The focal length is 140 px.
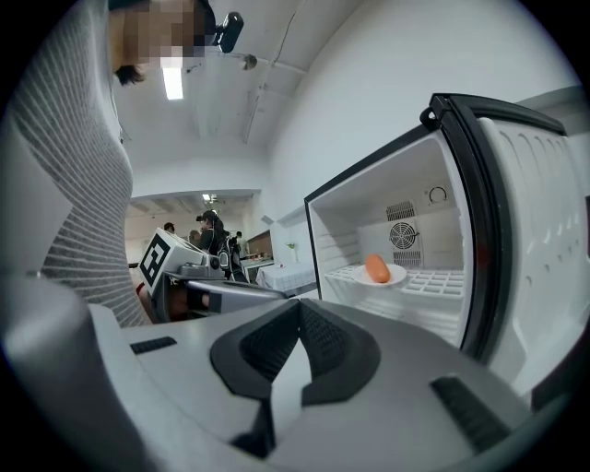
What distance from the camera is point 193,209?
374.5 centimetres

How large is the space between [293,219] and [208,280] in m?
1.92

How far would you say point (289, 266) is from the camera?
175.3 centimetres

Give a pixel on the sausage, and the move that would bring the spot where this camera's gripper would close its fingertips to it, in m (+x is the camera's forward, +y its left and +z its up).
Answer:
(377, 268), offset (0.147, -0.166, -0.021)

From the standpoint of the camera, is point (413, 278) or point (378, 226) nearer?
point (413, 278)

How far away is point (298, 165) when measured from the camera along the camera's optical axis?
1.60 metres

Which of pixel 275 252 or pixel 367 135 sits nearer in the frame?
pixel 367 135

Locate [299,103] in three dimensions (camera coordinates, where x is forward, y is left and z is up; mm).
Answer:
(1405, -13, 1638)

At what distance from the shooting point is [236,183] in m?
2.19

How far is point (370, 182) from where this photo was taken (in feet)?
0.94

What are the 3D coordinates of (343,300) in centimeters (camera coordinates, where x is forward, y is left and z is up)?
(44.6, -15.8, -23.7)

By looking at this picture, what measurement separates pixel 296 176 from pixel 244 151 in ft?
4.67

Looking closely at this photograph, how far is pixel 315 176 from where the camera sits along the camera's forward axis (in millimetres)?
1336

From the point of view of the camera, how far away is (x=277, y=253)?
8.039 feet

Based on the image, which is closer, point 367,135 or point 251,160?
point 367,135

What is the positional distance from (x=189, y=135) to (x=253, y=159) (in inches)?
49.59

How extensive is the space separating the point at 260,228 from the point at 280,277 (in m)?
1.86

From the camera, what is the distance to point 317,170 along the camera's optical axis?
1.30m
